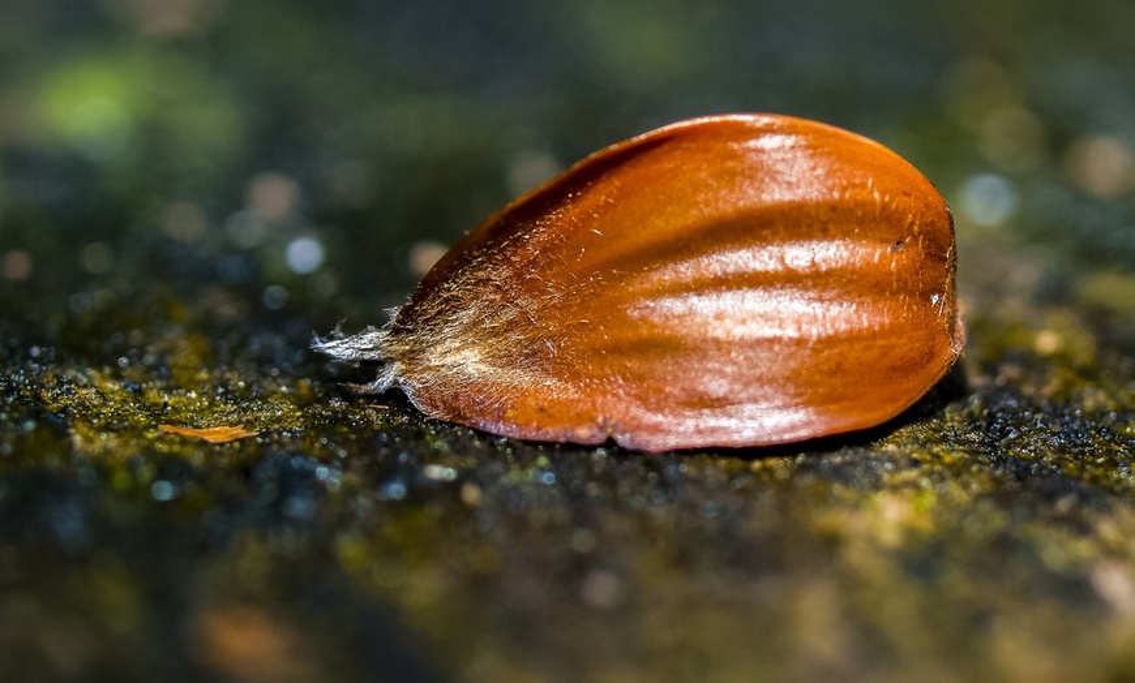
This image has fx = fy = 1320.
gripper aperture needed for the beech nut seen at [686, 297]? 8 millimeters
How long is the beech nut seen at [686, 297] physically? 16 millimeters
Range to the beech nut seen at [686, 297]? 32 millimeters
